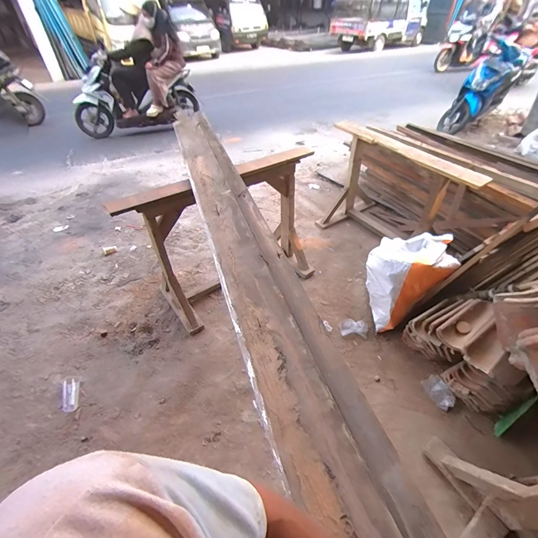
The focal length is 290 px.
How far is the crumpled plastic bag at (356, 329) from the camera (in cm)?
171.1
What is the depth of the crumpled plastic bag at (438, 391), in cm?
143.0
